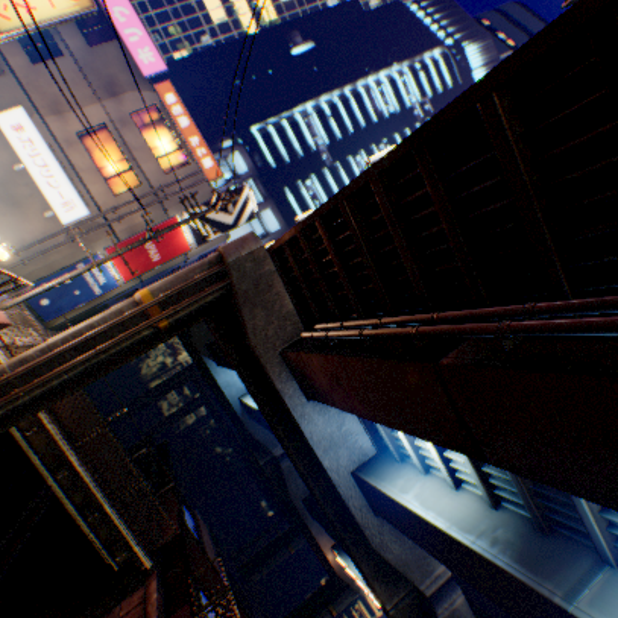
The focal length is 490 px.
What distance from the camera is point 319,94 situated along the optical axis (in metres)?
62.5

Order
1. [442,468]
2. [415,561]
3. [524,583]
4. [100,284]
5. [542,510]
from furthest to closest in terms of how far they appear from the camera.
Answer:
1. [100,284]
2. [415,561]
3. [442,468]
4. [542,510]
5. [524,583]

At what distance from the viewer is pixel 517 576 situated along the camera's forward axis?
381 inches

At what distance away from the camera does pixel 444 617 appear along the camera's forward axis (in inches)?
753

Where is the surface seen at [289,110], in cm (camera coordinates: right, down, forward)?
(-209, -2434, 6115)

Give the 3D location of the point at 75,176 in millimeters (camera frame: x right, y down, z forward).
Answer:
(-12260, -6984, 27612)

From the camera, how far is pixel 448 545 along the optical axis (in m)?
12.7

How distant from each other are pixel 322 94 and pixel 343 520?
2198 inches

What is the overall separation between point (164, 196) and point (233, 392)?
2003cm

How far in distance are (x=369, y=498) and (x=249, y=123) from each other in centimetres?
5137

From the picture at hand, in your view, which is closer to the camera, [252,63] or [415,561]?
[415,561]

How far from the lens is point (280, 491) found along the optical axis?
45203mm

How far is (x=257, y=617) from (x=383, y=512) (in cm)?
2396

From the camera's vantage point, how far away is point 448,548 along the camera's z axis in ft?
42.0

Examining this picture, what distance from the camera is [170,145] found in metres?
29.7

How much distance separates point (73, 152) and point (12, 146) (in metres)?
2.66

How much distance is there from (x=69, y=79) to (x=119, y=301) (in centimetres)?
1511

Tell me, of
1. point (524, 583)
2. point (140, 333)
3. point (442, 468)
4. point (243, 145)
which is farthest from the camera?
point (243, 145)

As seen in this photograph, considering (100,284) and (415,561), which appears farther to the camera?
(100,284)

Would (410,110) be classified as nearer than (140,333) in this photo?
No

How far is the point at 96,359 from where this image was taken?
1670 cm

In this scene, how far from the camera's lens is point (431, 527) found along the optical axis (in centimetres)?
1312

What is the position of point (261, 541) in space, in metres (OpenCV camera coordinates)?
(-7.20, 37.18, 77.50)
